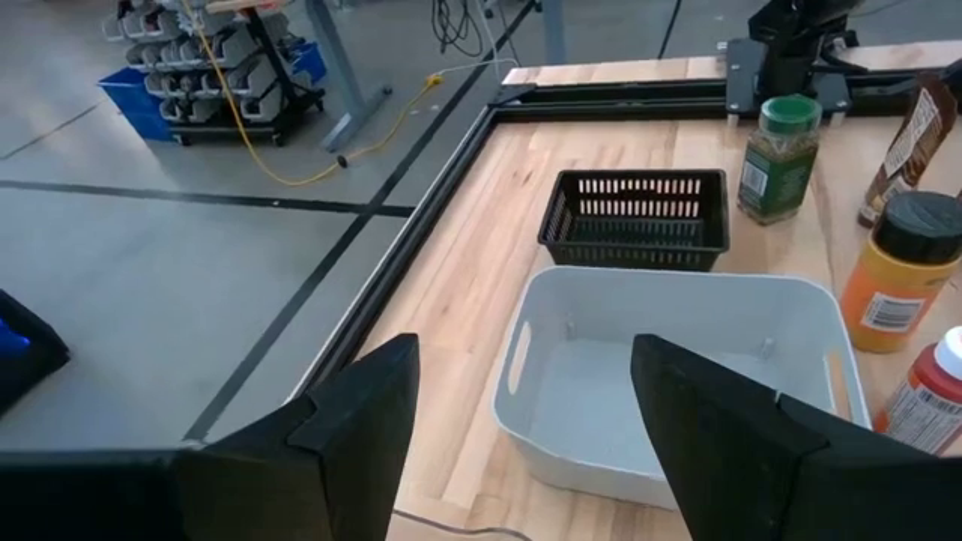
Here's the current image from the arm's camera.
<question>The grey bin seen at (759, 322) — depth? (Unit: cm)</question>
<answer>34.1 cm.</answer>
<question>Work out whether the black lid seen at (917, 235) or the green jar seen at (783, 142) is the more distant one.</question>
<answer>The green jar.</answer>
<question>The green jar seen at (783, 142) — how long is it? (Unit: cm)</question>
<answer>11.4 cm.</answer>
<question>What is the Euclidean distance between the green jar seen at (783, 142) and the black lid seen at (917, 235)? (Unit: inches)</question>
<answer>6.1 in.</answer>
